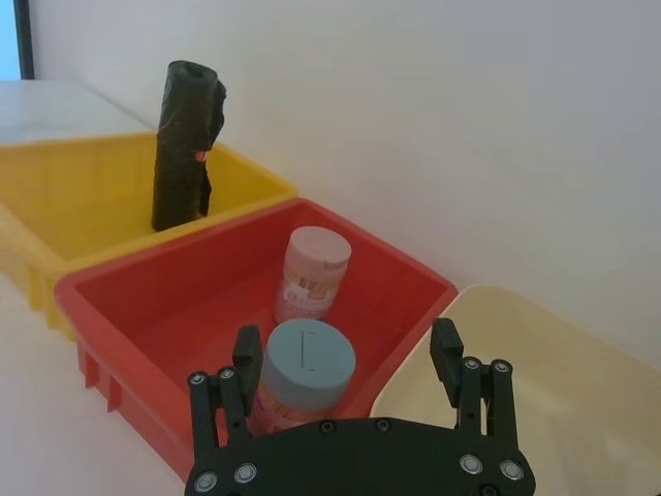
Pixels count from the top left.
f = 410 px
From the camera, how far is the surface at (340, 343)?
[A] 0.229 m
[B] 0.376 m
A
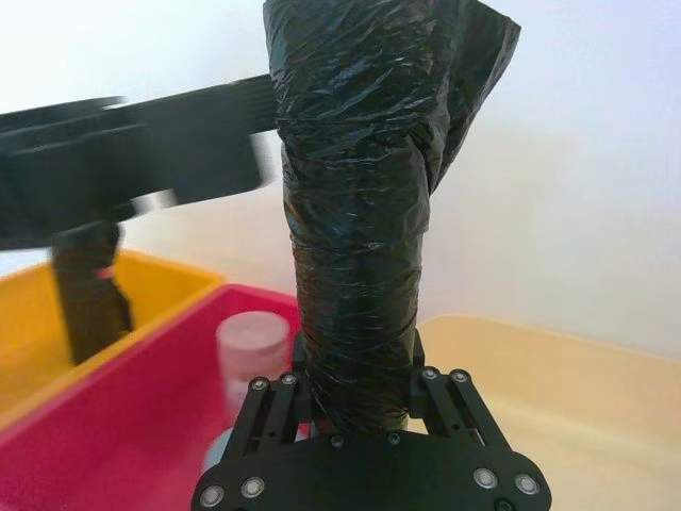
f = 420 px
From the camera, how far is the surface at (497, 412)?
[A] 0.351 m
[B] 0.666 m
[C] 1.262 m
A
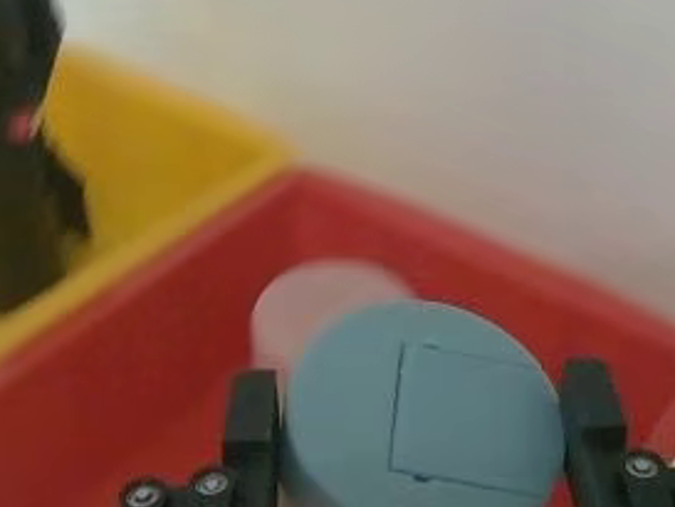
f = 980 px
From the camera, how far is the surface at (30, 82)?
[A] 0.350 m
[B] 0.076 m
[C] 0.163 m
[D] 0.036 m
A
